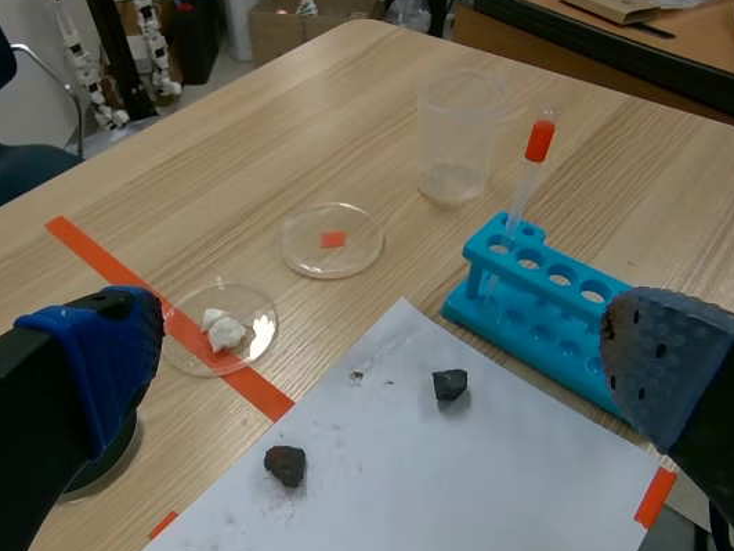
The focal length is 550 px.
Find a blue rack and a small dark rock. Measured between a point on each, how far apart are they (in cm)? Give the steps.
Blue rack: at (539, 277), depth ~ 33.7 cm
Small dark rock: at (284, 461), depth ~ 32.8 cm
Gap across the image ~ 19.4 cm
Depth gap = 33.7 - 32.8 = 0.9 cm
Distance = sqrt(gap across the image**2 + depth gap**2) = sqrt(19.4**2 + 0.9**2) = 19.4 cm
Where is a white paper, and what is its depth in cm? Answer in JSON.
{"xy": [474, 515], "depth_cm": 31.7}
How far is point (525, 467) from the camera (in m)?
0.335
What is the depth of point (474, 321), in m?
0.394
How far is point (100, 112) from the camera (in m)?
1.888
